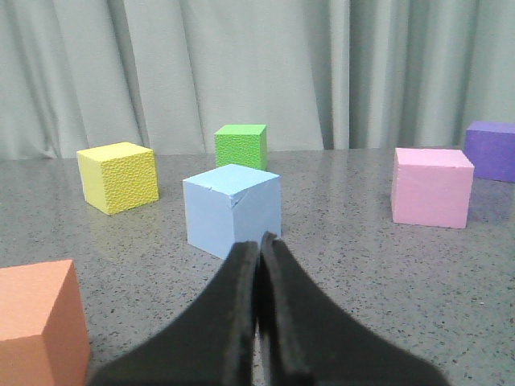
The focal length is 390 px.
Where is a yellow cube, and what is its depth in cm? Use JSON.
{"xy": [118, 174], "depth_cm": 41.4}
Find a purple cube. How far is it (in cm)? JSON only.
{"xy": [488, 140], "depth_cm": 47.5}
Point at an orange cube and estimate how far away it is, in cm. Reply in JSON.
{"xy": [43, 333], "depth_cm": 15.9}
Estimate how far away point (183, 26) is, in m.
0.602
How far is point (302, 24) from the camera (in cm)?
59.7
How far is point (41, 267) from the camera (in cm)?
20.4
